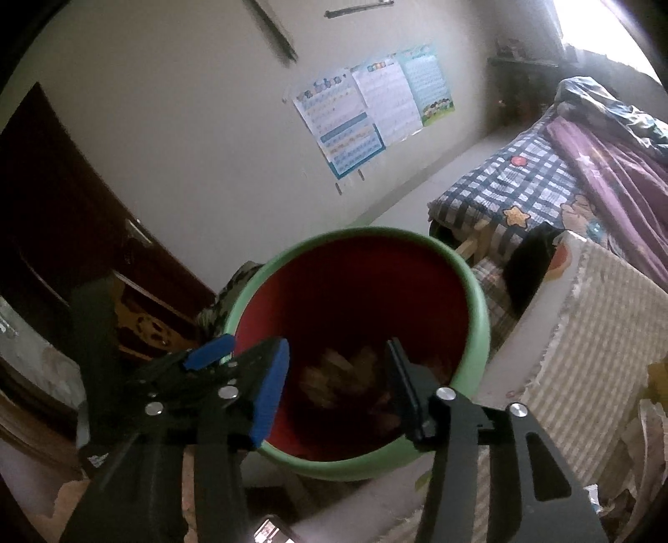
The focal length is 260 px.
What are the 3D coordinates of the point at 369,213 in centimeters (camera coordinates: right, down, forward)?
(22.9, -44.9, 164.0)

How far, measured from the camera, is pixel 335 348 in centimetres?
34.0

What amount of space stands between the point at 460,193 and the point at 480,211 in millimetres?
117

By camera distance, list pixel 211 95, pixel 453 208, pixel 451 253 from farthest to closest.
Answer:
pixel 211 95, pixel 453 208, pixel 451 253

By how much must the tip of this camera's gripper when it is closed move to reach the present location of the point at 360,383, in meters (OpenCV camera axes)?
(0.030, 0.088, 0.167)

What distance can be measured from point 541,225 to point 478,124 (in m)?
1.76

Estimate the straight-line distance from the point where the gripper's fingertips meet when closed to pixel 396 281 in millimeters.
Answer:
165

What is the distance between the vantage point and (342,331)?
340 mm

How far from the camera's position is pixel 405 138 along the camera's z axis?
1451 millimetres

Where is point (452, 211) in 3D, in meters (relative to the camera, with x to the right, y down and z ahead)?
(0.386, -0.232, 0.756)

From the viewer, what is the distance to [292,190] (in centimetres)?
132.3

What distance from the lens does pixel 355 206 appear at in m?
1.56

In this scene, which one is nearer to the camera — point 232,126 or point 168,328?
point 168,328

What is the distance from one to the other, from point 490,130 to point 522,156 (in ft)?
4.87

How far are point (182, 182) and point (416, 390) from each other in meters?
1.31

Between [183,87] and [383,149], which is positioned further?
[383,149]

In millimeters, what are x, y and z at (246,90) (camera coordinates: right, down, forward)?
(-420, -910, 916)

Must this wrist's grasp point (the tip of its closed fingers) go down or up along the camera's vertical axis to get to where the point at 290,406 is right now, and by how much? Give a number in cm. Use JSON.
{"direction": "down", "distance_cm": 10.8}

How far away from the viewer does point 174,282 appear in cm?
111.1

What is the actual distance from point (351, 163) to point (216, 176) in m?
0.76

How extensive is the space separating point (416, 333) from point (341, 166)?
1.32 meters

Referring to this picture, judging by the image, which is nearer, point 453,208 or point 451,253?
point 451,253

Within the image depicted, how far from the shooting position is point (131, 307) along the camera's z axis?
715 millimetres

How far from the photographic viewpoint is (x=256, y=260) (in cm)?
144.5

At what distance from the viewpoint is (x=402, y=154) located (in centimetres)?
150.9

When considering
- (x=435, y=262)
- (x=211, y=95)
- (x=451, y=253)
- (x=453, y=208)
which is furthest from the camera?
(x=211, y=95)

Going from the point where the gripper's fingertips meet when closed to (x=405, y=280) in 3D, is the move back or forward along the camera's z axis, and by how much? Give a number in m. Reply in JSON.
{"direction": "forward", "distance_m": 0.136}
